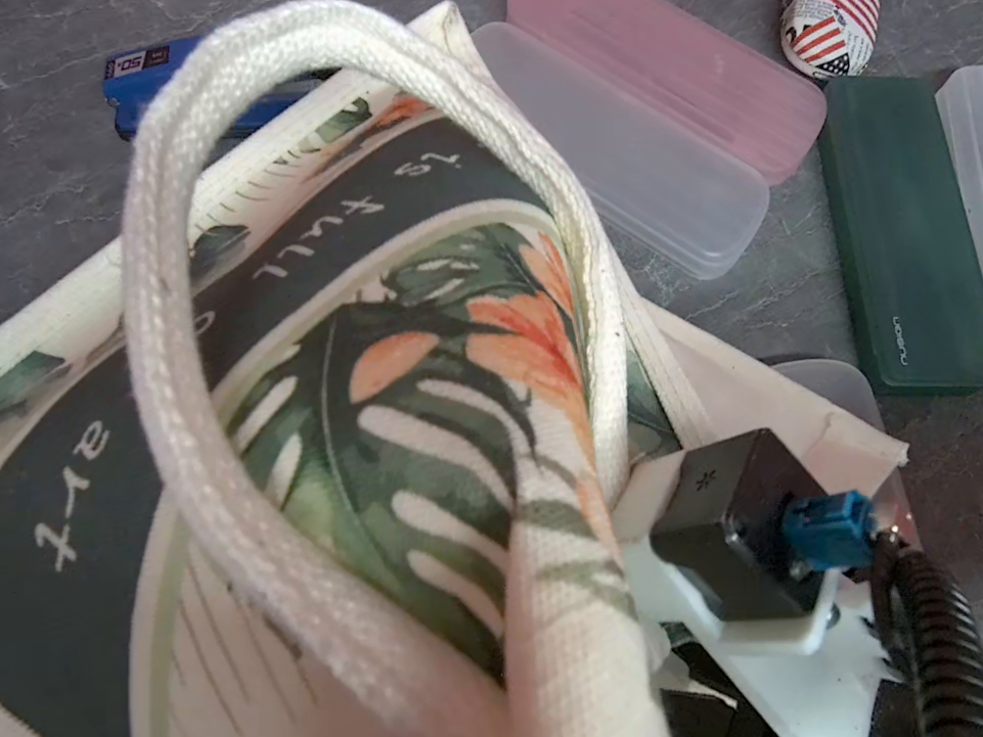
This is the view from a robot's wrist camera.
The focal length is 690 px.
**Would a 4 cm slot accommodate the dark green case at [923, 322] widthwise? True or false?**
False.

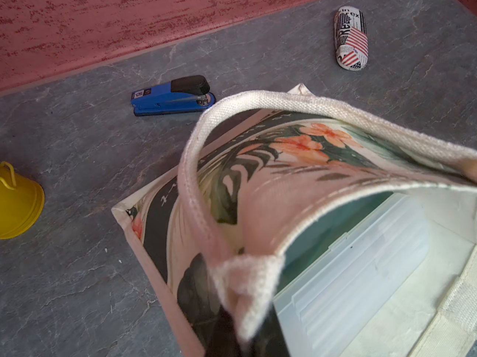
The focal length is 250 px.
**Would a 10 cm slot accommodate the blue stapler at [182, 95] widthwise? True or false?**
True.

